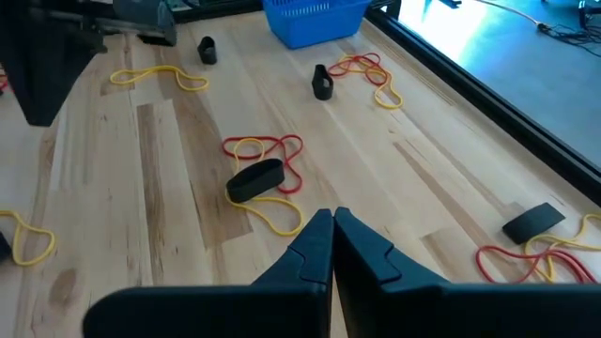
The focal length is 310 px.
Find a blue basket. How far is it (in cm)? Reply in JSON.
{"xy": [307, 22], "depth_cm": 44.4}
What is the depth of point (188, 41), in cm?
49.7
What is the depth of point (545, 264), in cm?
25.5
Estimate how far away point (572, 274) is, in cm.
25.1
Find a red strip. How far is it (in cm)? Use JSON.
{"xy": [278, 141], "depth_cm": 34.6}
